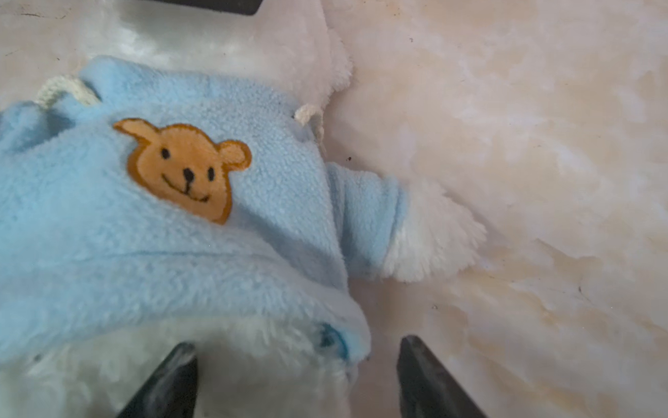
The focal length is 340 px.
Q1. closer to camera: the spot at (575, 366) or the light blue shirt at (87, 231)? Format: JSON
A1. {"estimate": "light blue shirt at (87, 231)"}

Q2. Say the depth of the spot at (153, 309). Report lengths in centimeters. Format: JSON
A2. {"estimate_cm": 7.5}

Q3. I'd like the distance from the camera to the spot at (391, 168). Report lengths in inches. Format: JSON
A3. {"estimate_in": 7.9}

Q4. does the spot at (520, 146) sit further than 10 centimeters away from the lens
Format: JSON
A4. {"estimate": true}

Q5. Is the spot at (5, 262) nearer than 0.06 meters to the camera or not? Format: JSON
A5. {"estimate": false}

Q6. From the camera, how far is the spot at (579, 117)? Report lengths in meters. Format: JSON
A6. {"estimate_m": 0.215}

